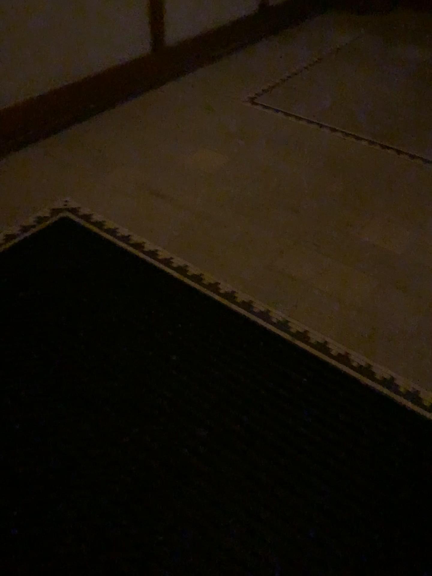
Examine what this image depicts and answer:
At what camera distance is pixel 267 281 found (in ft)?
6.19

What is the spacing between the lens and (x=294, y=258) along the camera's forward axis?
200cm

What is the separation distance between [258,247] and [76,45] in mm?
1600

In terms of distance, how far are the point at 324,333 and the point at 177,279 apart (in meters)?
0.59

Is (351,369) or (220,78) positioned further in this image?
(220,78)

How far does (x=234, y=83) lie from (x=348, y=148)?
1.07 m

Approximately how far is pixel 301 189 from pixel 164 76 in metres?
1.49

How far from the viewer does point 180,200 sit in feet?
7.42

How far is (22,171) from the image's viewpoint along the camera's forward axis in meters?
2.40

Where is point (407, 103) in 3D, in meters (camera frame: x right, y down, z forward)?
(1.29, -1.19, 3.20)

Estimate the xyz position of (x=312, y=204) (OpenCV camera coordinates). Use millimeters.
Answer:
(469, -370, 2297)

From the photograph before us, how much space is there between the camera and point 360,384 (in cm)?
155

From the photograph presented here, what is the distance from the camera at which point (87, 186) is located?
2.31 m

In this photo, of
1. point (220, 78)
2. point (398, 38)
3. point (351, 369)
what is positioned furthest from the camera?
point (398, 38)

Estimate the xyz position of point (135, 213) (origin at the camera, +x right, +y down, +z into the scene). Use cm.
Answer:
(-36, -31, 217)

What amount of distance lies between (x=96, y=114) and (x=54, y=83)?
1.08 ft

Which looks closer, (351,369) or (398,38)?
(351,369)

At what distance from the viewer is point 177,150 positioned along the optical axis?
2598 mm

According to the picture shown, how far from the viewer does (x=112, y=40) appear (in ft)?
9.18

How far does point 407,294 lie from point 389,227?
44cm

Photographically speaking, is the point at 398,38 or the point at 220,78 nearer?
the point at 220,78

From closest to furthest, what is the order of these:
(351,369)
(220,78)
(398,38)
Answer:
(351,369)
(220,78)
(398,38)

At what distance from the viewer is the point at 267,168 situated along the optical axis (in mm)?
2512
